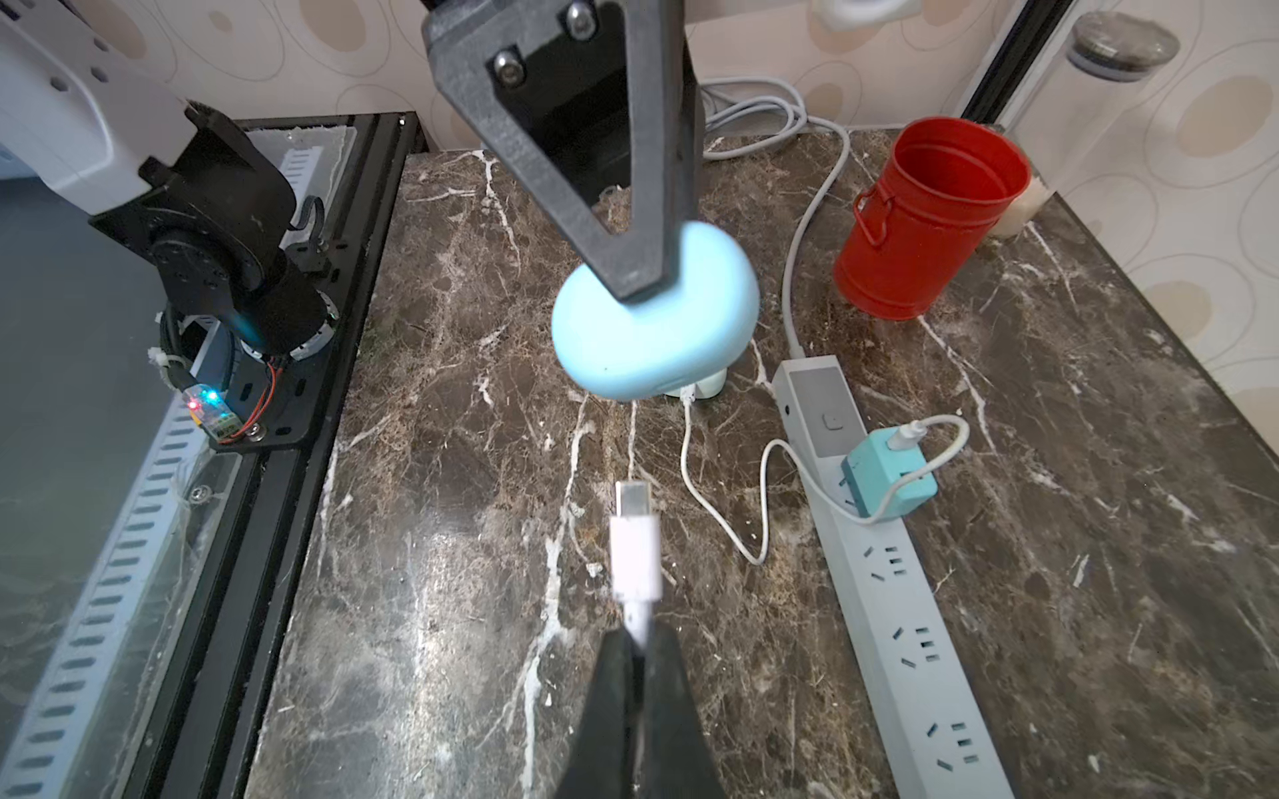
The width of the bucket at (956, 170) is 89 millimetres.
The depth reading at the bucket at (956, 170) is 362 millimetres.
